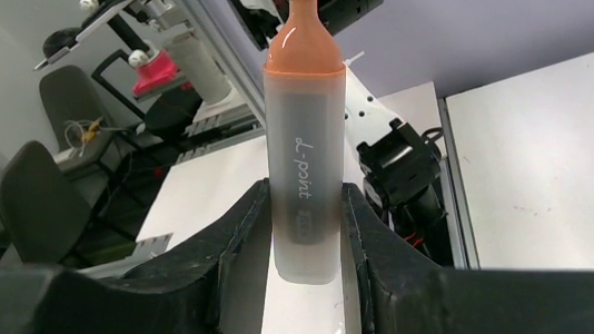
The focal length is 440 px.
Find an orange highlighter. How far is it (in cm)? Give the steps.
Position in the image: (305, 69)
Endpoints: (266, 126), (343, 126)
Size in pixels = 343 - 266 = 77 px
True size ≈ 2.3 cm
Distance = focal length × true size / size in pixels = 440 × 2.3 / 77 = 13.1 cm
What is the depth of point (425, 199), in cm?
52.4
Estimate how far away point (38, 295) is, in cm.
3.3
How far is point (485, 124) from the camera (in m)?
0.66
